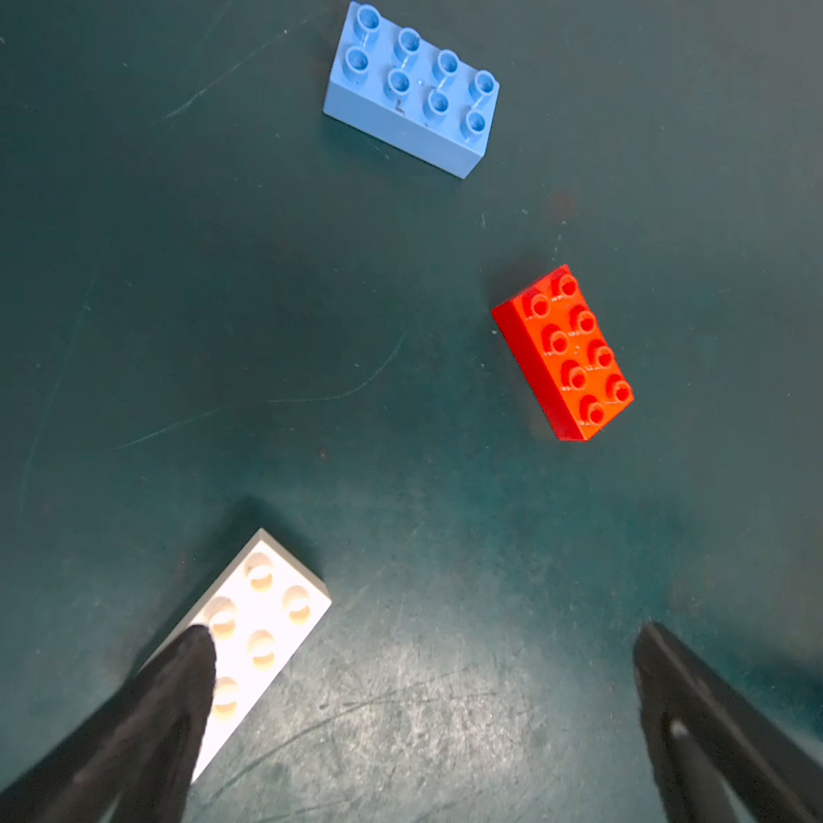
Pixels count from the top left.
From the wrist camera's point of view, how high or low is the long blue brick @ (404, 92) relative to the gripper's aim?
10.6 centimeters up
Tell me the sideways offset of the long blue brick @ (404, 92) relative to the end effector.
0.7 centimeters left
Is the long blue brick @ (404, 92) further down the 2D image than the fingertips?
no
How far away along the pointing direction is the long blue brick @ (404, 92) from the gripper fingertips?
13.5 centimeters
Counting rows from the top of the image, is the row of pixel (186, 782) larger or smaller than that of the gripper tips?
larger
